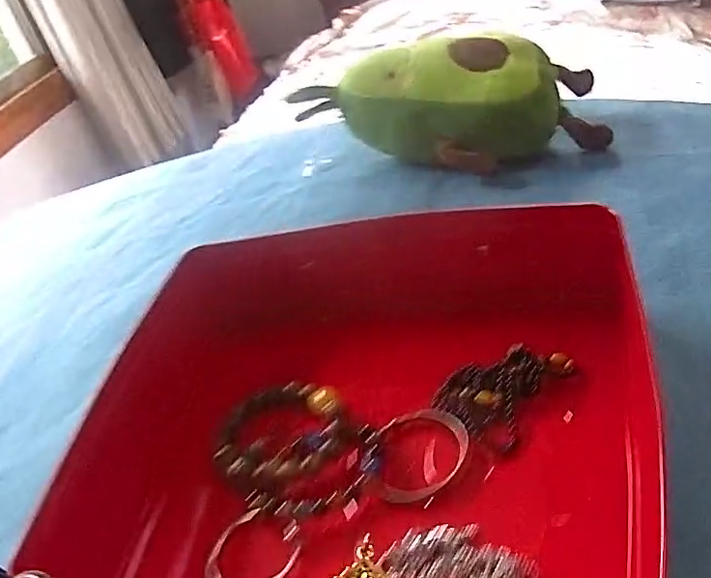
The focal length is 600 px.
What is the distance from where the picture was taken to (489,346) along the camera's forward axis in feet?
1.032

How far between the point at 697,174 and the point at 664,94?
111.6cm

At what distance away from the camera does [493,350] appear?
31.2 cm

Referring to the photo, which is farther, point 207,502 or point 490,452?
point 207,502

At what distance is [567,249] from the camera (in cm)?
29.4

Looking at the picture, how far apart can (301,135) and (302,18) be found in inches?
88.29

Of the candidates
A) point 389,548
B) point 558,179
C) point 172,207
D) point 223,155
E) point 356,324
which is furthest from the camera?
point 223,155

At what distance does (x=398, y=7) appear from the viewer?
2209mm

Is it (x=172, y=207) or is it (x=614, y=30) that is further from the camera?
(x=614, y=30)

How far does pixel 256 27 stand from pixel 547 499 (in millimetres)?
2827

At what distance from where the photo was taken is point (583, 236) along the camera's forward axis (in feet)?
0.939

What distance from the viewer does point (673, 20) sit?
1.712 m

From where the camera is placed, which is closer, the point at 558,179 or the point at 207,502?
the point at 207,502

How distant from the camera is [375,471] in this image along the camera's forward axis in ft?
0.858

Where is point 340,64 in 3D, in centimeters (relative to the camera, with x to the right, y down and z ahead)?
(-5.3, -82.0, 204.3)

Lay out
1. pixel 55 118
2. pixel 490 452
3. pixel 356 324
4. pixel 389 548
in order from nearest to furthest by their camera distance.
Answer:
pixel 389 548 → pixel 490 452 → pixel 356 324 → pixel 55 118

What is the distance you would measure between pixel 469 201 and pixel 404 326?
0.453 ft

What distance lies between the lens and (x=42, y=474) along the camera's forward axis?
0.340 m

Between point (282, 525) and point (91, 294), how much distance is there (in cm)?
34.5

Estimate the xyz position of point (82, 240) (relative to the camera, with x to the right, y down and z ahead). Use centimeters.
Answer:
(-30.7, -7.0, 63.3)

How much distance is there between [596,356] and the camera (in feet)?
0.947

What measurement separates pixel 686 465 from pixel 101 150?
207.6 centimetres

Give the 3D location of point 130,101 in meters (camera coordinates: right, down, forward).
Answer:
(-0.752, -0.687, 1.893)
